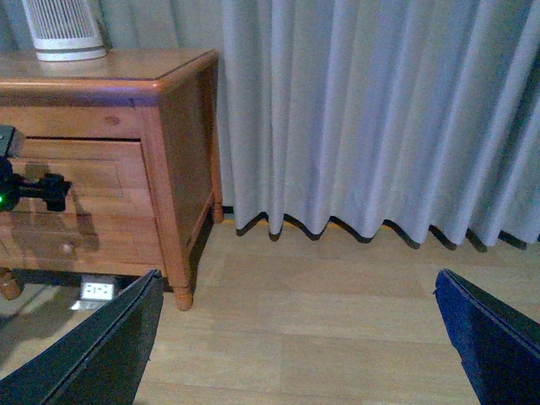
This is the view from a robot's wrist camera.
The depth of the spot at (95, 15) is 0.753 metres.
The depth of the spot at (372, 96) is 0.772 metres.
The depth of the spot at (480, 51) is 0.677 metres.
